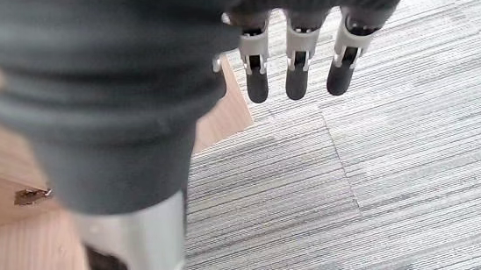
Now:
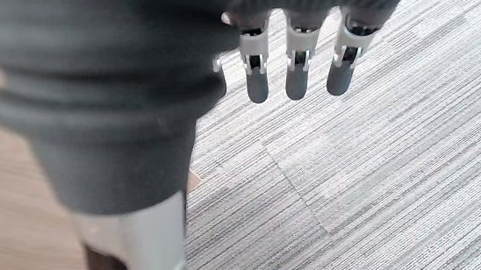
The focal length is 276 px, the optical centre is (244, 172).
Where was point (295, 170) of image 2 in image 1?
[344, 140]
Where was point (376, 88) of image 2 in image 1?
[456, 83]
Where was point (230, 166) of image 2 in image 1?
[282, 118]
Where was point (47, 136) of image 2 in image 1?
on the gripper
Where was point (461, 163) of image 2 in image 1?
out of view
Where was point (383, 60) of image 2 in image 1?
[473, 56]
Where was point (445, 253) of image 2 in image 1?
[470, 261]
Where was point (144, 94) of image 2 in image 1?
on the gripper
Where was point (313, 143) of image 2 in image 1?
[373, 120]
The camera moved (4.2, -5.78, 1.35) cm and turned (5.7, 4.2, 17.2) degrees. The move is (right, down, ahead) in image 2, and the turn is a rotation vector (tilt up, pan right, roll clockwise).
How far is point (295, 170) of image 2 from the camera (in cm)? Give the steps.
In image 1: (344, 140)
Lens distortion: small
With the camera's turn undone = (344, 140) rotated by (-5.7, -4.2, -17.2) degrees = (312, 143)
Parallax in y = 143 − 170 = -27 px
Pixels from centre = 143 − 172 = -29 px
Depth = (focal length × move down − pixels from centre × move ahead) / parallax = (276 × (-5.78) − (-29) × 1.35) / (-27) = (-1595.28 − (-39.15)) / (-27) = -1556.13 / (-27) = 57.6 cm
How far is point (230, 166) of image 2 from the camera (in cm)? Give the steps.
In image 1: (282, 118)
Lens distortion: small
With the camera's turn undone = (282, 118) rotated by (-5.7, -4.2, -17.2) degrees = (248, 140)
Parallax in y = 140 − 166 = -26 px
Pixels from centre = 140 − 172 = -32 px
Depth = (focal length × move down − pixels from centre × move ahead) / parallax = (276 × (-5.78) − (-32) × 1.35) / (-26) = (-1595.28 − (-43.2)) / (-26) = -1552.08 / (-26) = 59.7 cm
